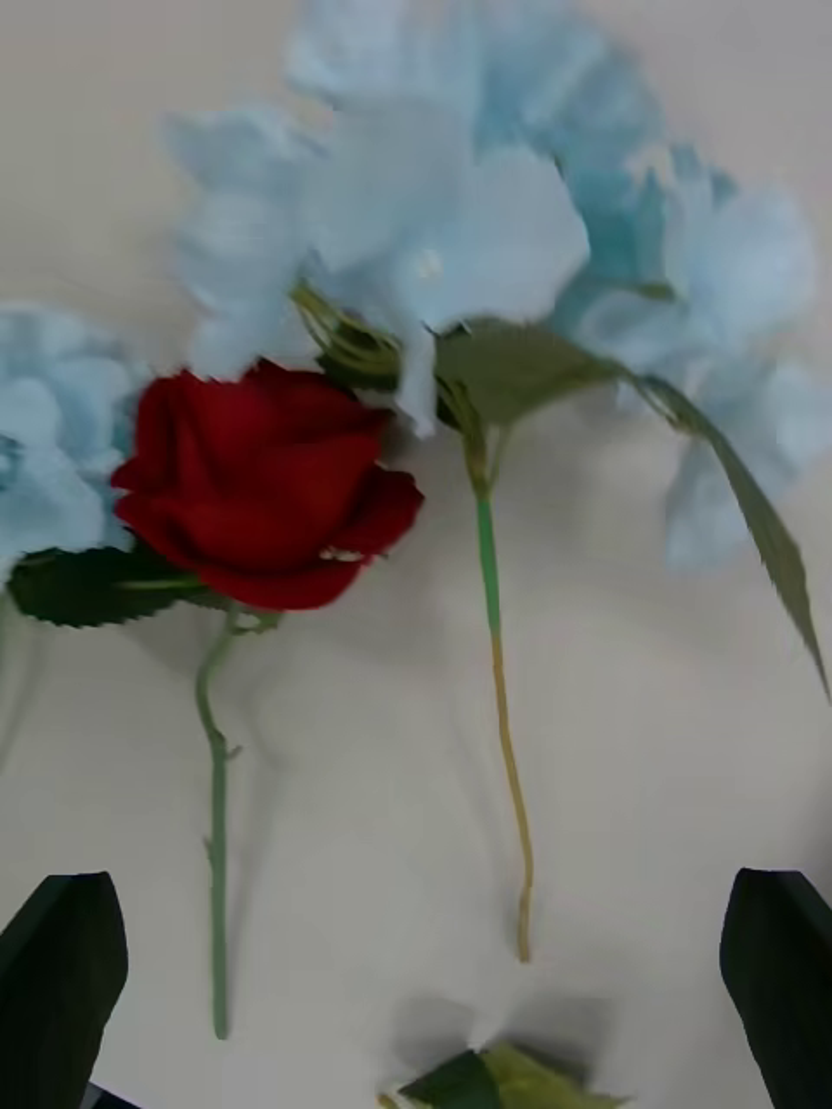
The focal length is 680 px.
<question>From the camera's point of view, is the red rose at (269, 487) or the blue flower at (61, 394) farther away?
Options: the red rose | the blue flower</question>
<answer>the blue flower</answer>
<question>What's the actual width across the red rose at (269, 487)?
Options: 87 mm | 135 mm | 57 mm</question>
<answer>87 mm</answer>
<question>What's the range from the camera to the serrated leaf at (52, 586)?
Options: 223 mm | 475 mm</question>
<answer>223 mm</answer>
